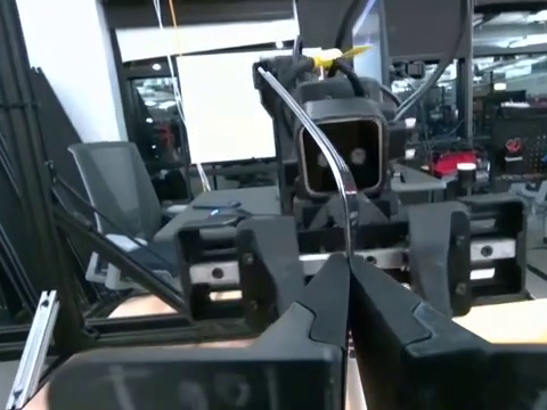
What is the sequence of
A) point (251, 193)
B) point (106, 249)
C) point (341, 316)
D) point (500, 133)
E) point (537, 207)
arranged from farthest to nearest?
1. point (537, 207)
2. point (500, 133)
3. point (251, 193)
4. point (106, 249)
5. point (341, 316)

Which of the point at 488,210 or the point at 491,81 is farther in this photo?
the point at 491,81

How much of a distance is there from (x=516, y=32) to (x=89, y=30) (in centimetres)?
372.2

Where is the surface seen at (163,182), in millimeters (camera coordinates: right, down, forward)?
(-1012, -207, 3591)

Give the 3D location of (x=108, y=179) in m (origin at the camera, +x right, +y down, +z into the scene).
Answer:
(-0.924, -0.145, 2.209)

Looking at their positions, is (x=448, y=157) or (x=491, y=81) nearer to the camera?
(x=448, y=157)

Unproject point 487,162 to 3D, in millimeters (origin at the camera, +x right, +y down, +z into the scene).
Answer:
(1262, -253, 2060)

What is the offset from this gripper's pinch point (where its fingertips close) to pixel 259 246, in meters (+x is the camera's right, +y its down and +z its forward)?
(-0.029, 0.000, 0.062)

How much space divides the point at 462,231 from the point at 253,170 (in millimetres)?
3090

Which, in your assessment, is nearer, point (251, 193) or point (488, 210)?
point (488, 210)

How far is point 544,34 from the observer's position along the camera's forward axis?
10.505 feet

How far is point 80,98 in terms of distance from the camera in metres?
3.104

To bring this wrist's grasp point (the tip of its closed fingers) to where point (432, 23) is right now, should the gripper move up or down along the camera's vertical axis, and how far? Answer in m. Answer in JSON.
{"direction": "up", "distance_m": 1.102}

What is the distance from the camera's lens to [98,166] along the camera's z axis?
2.198 meters

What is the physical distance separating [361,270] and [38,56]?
141.33 inches

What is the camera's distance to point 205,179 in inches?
124.87

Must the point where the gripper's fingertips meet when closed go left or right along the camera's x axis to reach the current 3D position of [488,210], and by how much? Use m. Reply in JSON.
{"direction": "right", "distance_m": 0.089}

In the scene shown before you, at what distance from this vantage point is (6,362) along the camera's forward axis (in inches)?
24.10

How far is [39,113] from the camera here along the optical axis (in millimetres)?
543

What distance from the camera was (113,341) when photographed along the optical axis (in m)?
0.606

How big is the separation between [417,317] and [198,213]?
1133 millimetres

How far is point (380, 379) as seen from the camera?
0.231ft

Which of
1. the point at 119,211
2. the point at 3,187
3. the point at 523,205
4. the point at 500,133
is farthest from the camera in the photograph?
the point at 3,187

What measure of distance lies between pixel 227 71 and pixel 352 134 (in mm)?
3051

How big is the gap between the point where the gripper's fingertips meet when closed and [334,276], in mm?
22

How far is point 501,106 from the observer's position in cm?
184.3

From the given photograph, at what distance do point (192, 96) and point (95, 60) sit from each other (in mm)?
783
